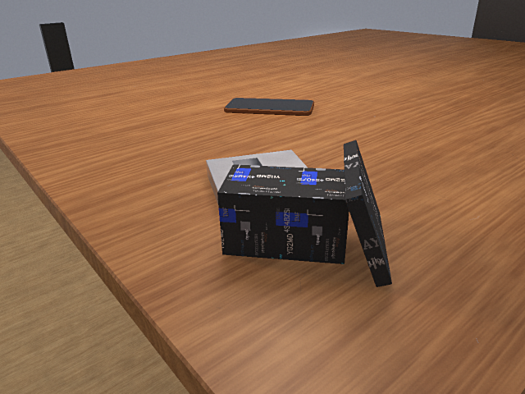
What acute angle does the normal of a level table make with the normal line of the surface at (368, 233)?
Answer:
90°.
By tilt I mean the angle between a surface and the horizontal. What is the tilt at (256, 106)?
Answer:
2°.
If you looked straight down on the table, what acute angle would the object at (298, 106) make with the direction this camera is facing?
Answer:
78°.
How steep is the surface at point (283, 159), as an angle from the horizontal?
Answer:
0°.
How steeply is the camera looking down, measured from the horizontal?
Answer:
28°.
